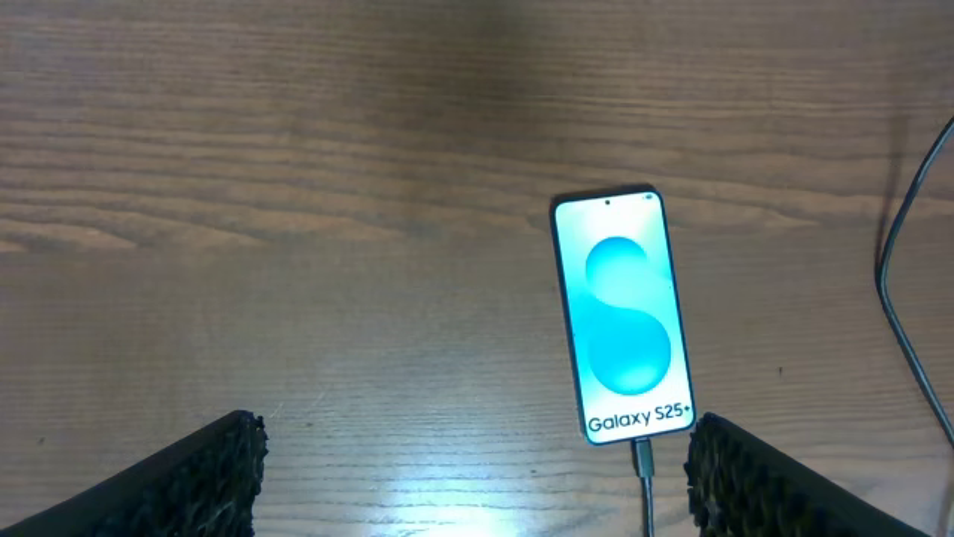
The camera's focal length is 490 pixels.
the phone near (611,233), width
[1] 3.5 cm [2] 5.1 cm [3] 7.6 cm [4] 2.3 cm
[3] 7.6 cm
